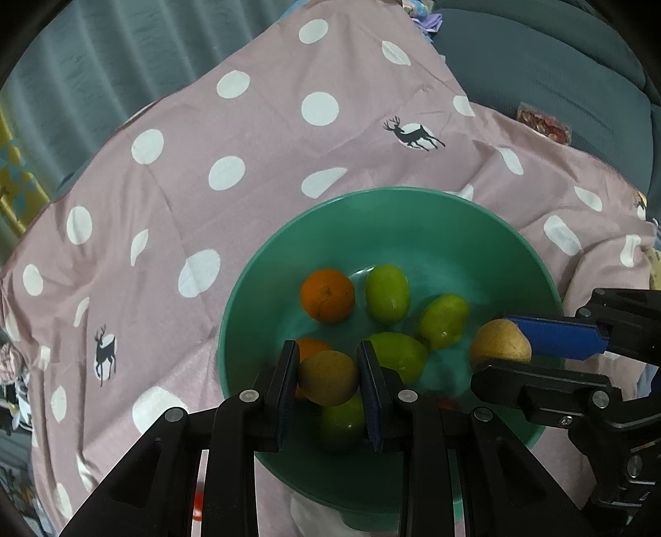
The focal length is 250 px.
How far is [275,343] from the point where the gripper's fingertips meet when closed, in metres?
0.07

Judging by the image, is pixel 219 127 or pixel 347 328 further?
pixel 219 127

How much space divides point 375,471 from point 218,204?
38.2cm

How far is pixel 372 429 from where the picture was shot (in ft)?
0.25

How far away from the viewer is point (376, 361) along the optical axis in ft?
0.33

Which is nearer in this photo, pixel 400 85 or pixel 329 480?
pixel 329 480

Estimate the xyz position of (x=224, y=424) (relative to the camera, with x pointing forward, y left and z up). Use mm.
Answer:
(62, 31, -42)

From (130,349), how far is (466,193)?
1.472 ft

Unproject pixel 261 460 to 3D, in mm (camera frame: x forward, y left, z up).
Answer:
(95, 32, -84)

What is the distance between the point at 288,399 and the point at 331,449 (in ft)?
0.29

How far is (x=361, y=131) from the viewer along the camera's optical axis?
386mm

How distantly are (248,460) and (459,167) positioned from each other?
16.01 inches

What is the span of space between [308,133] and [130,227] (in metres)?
0.37

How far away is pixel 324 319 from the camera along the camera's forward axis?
0.20 m

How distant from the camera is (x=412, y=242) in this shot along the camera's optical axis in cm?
20.4

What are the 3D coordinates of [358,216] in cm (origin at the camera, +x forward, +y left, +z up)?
(19.5, -2.4, 5.2)

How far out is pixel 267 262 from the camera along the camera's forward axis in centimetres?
17.8

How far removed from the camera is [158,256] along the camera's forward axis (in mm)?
318

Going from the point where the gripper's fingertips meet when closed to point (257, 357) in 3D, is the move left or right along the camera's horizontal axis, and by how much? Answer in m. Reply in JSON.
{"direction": "left", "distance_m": 0.048}

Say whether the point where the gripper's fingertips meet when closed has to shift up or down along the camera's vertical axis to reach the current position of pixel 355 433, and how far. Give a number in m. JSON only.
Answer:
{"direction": "down", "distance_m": 0.060}

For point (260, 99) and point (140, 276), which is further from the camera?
point (260, 99)

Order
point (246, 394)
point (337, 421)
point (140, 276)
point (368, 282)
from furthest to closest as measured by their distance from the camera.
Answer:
point (140, 276) > point (368, 282) > point (337, 421) > point (246, 394)

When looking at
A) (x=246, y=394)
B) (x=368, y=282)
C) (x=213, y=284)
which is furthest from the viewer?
(x=213, y=284)

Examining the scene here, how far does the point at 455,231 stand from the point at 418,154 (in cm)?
23.4

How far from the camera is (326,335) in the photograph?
0.670 feet

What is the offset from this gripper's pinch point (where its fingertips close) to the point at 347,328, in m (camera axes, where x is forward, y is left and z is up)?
(0.074, -0.016, -0.003)

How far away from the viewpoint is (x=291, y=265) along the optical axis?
19.4 centimetres
